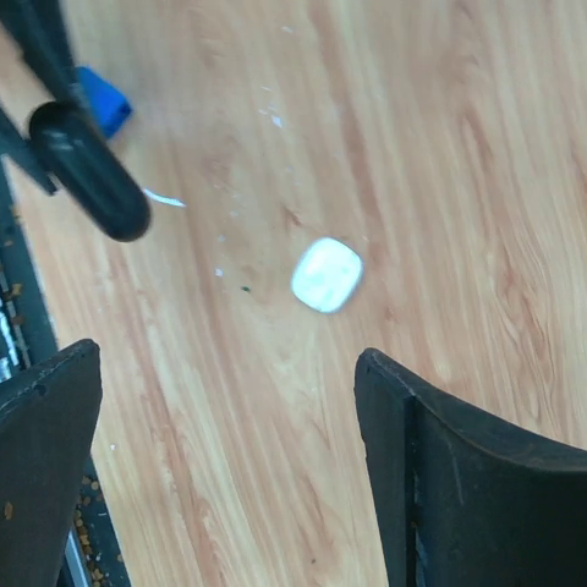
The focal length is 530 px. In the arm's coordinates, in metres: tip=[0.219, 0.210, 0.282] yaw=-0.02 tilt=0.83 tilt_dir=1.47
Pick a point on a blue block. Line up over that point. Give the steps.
Blue block: pixel (110, 107)
Spot straight below the gripper: (215, 296)
Error right in the image ~ -0.073 m
Error up in the image ~ 0.139 m
Image right, in the arm's axes = (cos(yaw), sin(yaw)) = (cos(-0.02), sin(-0.02)) = (1.000, -0.020)
Image up, in the arm's axes = (-sin(yaw), cos(yaw)) = (0.020, 1.000)
Move = error right * image right + error up * image up = -0.073 * (1.000, -0.020) + 0.139 * (0.020, 1.000) = (-0.070, 0.140) m
New position = tip + move = (0.219, 0.210) + (-0.070, 0.140) = (0.149, 0.350) m
Length of the move = sqrt((-0.070)**2 + 0.140**2) = 0.157 m
Lined up already (within 0.02 m)? 0.157 >= 0.02, so no
